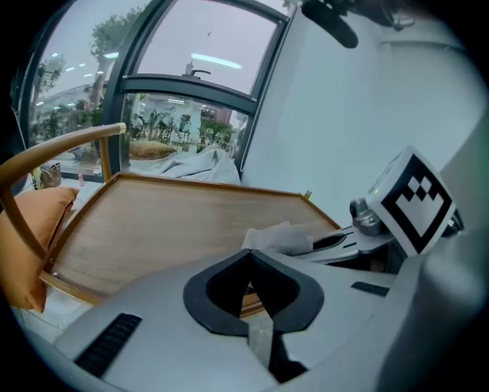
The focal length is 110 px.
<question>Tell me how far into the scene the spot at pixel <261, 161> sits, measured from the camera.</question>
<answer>approximately 0.631 m</answer>
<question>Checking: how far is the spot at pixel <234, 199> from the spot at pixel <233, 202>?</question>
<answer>approximately 0.013 m</answer>
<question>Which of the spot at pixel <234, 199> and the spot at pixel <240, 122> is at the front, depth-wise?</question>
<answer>the spot at pixel <234, 199></answer>
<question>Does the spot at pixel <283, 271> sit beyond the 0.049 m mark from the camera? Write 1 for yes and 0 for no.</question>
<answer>1</answer>
